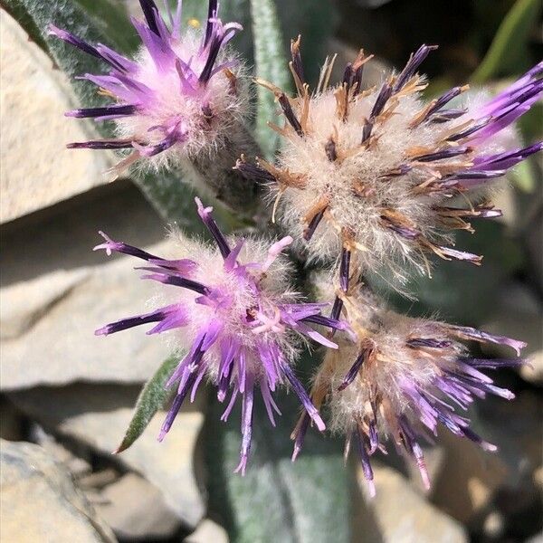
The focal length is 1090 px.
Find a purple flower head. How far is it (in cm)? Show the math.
Location: (389, 163)
Edge pixels: (248, 176), (541, 144)
Span in the image = √((541 − 248)² + (176 − 144)²) = 295 px
Real span ≈ 2.7 cm
Distance = focal length × real span / span in the image = 1090 × 2.7 / 295 = 10.0 cm
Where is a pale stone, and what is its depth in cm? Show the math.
Location: (110, 427)
Edge pixels: (13, 393), (203, 500)
Span in the image = √((203 − 13)² + (500 − 393)²) = 218 px
Real span ≈ 2.6 cm
Distance = focal length × real span / span in the image = 1090 × 2.6 / 218 = 13.0 cm
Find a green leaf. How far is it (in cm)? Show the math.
Location: (149, 402)
Edge pixels: (117, 453), (175, 355)
Span in the image = √((175 − 117)² + (453 − 355)²) = 114 px
Real span ≈ 1.1 cm
Distance = focal length × real span / span in the image = 1090 × 1.1 / 114 = 10.5 cm
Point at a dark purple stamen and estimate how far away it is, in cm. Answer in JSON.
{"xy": [301, 394], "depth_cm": 9.8}
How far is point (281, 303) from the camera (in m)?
0.10
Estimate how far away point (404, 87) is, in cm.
10.0
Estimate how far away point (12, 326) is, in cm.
12.3
